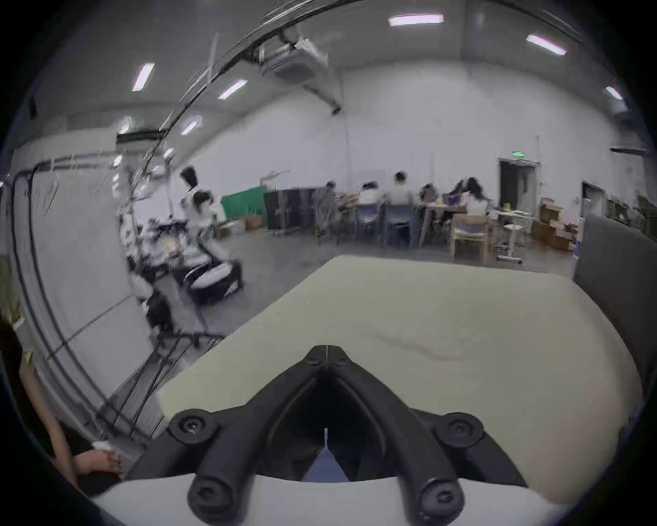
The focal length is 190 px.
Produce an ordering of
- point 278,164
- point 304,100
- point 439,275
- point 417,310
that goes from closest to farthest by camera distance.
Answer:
point 417,310
point 439,275
point 304,100
point 278,164

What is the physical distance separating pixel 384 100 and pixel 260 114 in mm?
5167

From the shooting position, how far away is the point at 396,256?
2.93 m

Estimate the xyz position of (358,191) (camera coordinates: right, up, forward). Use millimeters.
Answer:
(924, 2301, 5849)

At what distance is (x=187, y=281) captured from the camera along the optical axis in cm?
185.7

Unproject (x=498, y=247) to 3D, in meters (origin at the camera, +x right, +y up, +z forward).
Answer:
(3.310, 0.315, 2.842)

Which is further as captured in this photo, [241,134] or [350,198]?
[241,134]

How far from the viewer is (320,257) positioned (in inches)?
125.28

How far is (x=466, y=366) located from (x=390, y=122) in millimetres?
6290

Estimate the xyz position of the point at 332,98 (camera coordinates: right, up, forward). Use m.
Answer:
(0.115, 4.905, 4.425)

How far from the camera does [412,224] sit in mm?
2820

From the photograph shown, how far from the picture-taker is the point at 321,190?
11.617ft

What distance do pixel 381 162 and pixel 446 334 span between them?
227.88 inches

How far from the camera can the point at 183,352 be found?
117.6 cm

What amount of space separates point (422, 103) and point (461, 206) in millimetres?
4197

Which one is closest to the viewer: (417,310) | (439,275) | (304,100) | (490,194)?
(417,310)

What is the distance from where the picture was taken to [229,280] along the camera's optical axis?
204.7 centimetres

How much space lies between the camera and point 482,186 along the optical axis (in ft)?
13.32

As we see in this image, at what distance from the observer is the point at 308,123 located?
5.70 metres

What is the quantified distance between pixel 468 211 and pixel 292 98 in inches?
286.55

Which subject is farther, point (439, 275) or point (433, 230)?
point (433, 230)

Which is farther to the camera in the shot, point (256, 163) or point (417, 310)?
point (256, 163)

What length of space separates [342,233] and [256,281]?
8.289 feet
